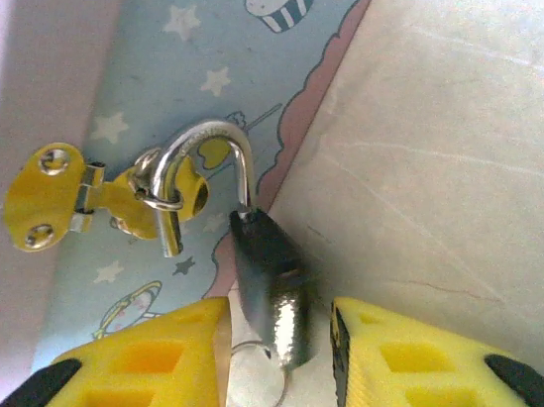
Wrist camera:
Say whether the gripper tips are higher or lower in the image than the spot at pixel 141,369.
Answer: higher
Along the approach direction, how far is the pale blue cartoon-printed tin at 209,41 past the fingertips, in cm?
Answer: 1.0 cm
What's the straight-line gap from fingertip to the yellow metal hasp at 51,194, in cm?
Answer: 5.7 cm
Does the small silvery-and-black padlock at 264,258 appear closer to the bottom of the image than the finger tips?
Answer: no
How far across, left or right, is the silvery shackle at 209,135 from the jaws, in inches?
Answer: left 0.6 in
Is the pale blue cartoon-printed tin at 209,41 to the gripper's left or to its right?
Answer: left
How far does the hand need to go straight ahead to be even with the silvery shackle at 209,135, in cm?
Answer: 0.8 cm
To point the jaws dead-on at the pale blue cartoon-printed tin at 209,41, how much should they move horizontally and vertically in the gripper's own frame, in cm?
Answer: left 1.4 cm / up 6.2 cm
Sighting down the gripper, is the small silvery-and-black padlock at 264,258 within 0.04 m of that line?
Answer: yes
